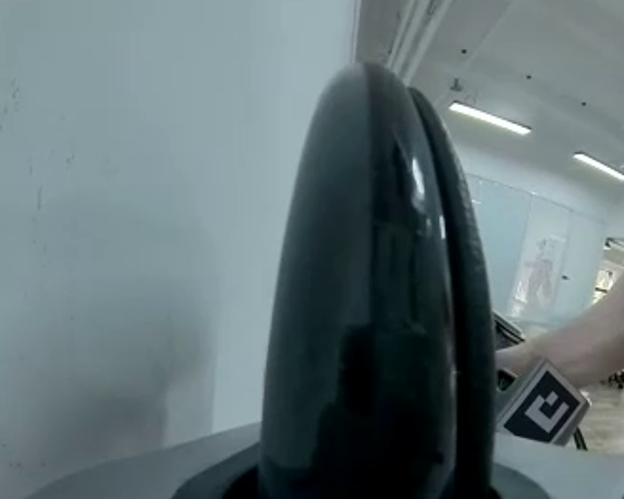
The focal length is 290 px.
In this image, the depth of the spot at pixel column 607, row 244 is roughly 4.236 m.
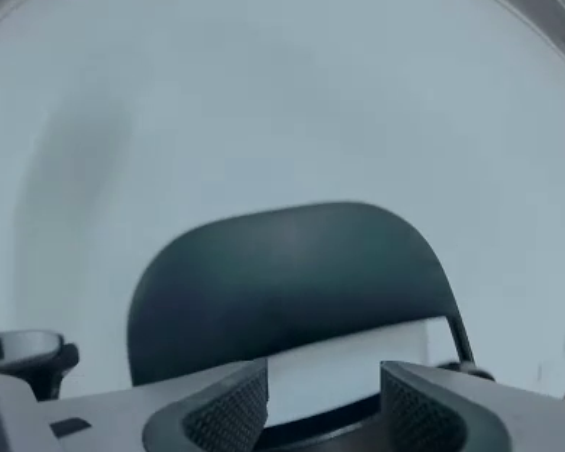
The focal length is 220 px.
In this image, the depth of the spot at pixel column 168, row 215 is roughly 0.321 m.
